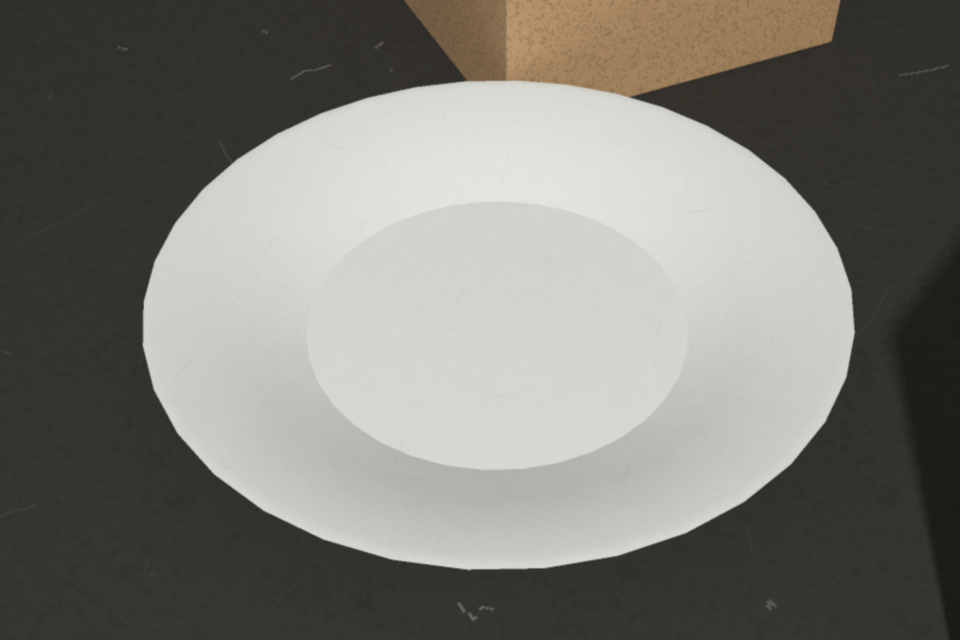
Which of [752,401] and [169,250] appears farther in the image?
[169,250]

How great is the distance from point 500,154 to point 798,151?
0.292 ft

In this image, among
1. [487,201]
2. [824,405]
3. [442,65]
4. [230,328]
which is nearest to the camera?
[824,405]

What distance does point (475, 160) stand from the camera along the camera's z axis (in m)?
0.340

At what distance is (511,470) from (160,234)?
0.421 feet

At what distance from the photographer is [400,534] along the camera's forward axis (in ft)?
0.787

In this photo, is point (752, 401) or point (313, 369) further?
point (313, 369)

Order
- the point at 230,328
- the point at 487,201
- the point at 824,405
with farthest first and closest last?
1. the point at 487,201
2. the point at 230,328
3. the point at 824,405

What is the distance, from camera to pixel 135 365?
0.298 m

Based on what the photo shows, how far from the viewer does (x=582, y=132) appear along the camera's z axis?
34.1cm

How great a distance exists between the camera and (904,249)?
1.066 feet

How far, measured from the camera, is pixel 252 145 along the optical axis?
363 mm

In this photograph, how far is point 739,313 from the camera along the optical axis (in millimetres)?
294

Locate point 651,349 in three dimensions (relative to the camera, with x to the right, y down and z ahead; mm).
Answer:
(41, 7, 294)

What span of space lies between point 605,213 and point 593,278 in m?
0.025

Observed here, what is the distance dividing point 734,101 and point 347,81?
12.1 cm

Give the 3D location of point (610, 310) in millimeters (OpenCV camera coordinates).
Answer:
(33, -2, 304)

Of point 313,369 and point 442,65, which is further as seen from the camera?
point 442,65

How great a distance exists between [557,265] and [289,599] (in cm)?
11.4

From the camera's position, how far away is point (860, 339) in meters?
0.301

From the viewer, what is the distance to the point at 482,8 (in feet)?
1.159

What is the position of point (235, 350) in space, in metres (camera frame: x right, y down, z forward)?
(-0.057, 0.007, 0.285)

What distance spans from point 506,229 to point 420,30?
0.112m
